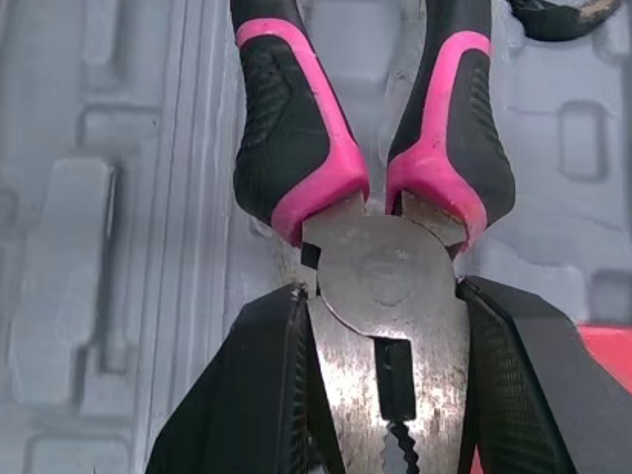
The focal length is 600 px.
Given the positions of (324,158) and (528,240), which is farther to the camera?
(528,240)

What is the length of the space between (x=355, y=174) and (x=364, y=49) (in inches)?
3.58

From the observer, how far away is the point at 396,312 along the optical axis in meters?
0.087

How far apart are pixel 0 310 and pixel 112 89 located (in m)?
0.065

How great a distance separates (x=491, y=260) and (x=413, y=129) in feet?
0.241

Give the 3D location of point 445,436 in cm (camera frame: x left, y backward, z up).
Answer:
(-1.7, -8.0, -2.7)

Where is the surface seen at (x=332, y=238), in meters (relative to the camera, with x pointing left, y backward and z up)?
(-0.003, -0.091, 0.000)

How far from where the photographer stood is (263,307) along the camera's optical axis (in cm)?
8.4

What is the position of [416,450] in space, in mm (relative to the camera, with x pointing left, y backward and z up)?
(-13, -79, -28)

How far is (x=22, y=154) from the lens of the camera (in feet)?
0.531

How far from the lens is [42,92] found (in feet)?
0.543

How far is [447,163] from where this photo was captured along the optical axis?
0.090 metres

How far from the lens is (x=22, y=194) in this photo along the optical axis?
0.159 metres

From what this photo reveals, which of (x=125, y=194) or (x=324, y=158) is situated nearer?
(x=324, y=158)

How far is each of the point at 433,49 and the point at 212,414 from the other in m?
0.070

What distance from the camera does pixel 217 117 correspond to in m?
0.160

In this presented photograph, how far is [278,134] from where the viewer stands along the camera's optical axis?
0.094 m

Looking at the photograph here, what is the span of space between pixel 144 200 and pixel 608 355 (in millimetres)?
123

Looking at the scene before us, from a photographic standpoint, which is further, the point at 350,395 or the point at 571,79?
the point at 571,79

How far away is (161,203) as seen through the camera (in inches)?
6.01

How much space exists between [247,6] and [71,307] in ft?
0.288
